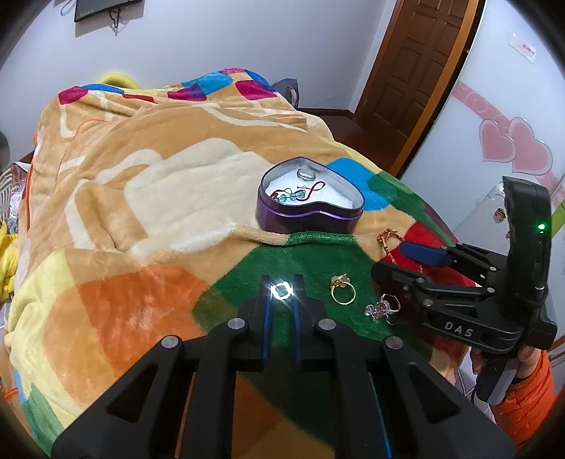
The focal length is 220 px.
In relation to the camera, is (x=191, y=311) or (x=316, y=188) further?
(x=316, y=188)

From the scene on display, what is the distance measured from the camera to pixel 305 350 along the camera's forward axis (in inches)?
2.73

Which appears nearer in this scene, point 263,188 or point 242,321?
point 242,321

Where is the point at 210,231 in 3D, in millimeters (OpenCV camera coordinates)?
(-62, 3, 180)

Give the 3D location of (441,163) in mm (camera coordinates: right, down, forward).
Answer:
(832, -336, 885)

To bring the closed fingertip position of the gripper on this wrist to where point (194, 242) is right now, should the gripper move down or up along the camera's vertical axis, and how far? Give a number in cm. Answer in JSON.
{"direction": "up", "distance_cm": 2.3}

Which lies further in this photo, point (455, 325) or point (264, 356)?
point (455, 325)

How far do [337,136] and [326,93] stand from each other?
45.9 centimetres

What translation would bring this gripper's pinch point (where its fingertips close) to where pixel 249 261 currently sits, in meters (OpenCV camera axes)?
(-0.026, -0.007, 0.041)

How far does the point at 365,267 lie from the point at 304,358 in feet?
0.449

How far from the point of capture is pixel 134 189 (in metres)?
0.195

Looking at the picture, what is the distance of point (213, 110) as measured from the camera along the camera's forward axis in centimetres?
30.8

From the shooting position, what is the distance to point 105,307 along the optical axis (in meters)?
0.100

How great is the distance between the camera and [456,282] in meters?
0.188

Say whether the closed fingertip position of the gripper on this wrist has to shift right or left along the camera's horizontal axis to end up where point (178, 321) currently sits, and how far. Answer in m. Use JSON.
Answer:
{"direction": "left", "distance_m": 0.066}

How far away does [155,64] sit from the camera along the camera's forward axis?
2.687 feet

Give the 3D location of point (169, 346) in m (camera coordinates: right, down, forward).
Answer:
(-0.041, 0.043, 0.062)

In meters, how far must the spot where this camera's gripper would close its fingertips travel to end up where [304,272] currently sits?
0.046

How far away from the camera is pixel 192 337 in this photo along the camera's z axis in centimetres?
10.9

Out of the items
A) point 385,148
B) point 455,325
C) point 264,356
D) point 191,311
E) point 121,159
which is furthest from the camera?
point 385,148

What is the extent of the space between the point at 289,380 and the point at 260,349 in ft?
0.217

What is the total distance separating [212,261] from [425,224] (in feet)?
0.863

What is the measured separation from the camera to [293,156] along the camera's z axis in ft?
0.928

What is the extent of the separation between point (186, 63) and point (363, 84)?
1.590 metres

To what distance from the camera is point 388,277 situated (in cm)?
16.2

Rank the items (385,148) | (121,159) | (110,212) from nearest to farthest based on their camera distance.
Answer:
1. (110,212)
2. (121,159)
3. (385,148)
